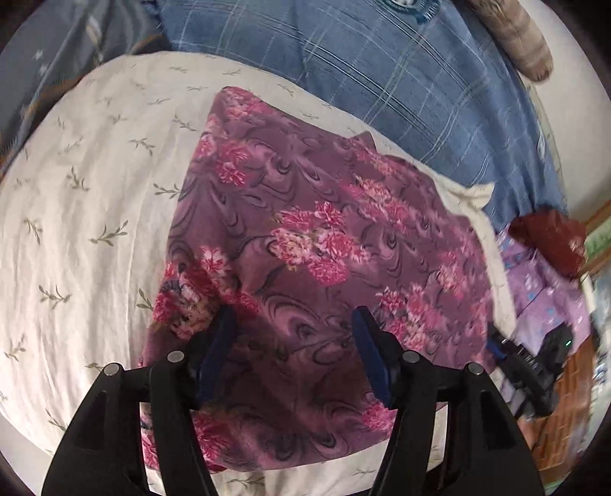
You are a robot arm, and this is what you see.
[request] Does the surface at (251, 123) sit beyond the 8 centimetres mark from the camera? (yes/no)
[reply] yes
[request] Is the surface at (173, 311) farther from the camera than the surface at (325, 187), or is it the other way around?
[reply] the surface at (325, 187)
[request] What is the distance between the camera and the surface at (296, 190)? [cm] No need to be exact. Write numbers in words.
[reply] sixteen centimetres
[request] Need depth of the surface at (396, 365) from the camera. [cm] No need to be exact. Write numbers in words.
[reply] seven centimetres
[request] Which has the lower depth value, the surface at (237, 448) or the surface at (178, 253)?
[reply] the surface at (237, 448)
[request] If I drew a straight line from the surface at (178, 253) to the surface at (251, 123), how long would it be? [cm] No need to be exact. Write numbers in words.
[reply] thirteen centimetres
